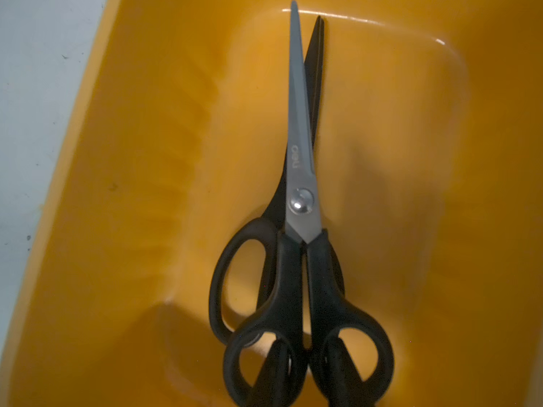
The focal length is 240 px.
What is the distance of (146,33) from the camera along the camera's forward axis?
4.39 inches

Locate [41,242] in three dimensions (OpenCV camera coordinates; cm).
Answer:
(-8.4, 1.4, 10.1)

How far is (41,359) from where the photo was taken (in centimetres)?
10.8

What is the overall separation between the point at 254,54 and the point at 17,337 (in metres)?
0.166

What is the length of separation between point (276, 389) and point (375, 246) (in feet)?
0.297

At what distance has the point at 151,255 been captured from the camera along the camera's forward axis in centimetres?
14.5

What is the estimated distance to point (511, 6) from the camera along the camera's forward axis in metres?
0.100

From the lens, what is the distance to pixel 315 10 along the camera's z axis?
0.480 ft

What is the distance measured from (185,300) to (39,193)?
0.128 m

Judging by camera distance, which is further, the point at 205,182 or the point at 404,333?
the point at 205,182

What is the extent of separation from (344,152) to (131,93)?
0.107 m

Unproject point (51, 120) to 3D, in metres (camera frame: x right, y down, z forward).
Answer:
(-0.152, -0.054, 0.191)

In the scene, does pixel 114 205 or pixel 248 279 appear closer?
pixel 114 205

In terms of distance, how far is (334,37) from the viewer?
0.143 metres

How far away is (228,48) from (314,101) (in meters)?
0.063

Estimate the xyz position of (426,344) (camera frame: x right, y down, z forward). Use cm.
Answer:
(8.2, 6.9, 11.9)

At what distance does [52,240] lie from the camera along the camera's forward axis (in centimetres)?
10.2

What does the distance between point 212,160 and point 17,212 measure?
0.482 feet

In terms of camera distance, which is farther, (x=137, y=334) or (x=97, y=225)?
(x=137, y=334)

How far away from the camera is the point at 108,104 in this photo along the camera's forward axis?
0.346 ft

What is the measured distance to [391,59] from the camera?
13.5 cm
